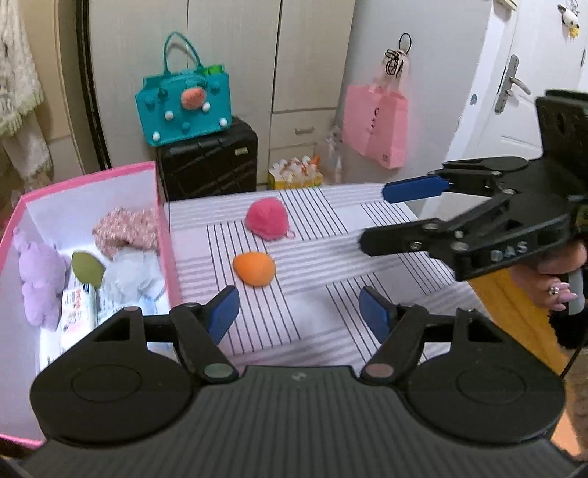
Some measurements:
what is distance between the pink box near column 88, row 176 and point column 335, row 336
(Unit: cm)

Close to 34.2 centimeters.

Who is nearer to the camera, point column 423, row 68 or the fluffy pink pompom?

Going with the fluffy pink pompom.

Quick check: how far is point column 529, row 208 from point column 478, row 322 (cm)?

approx 8.4 centimeters

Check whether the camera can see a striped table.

yep

